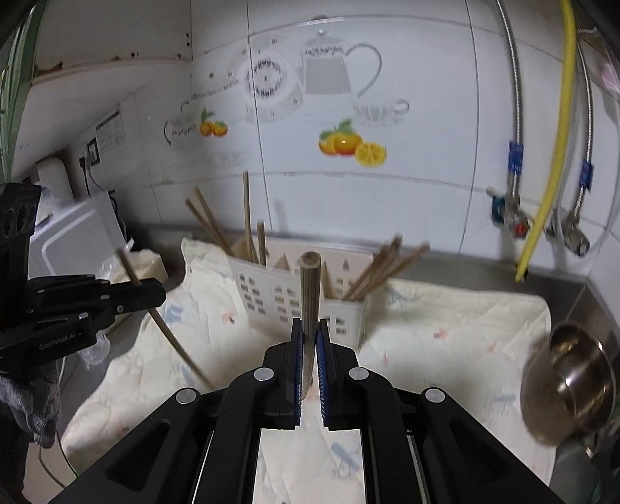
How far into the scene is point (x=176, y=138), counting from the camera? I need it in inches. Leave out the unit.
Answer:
16.4
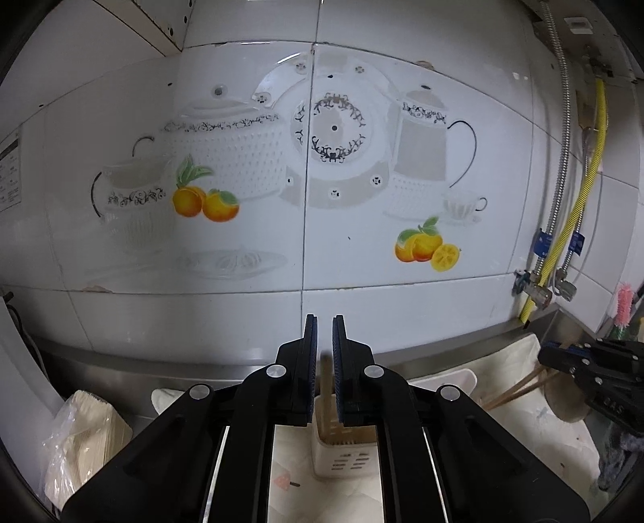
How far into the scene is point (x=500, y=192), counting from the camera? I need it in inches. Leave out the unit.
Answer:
10.3
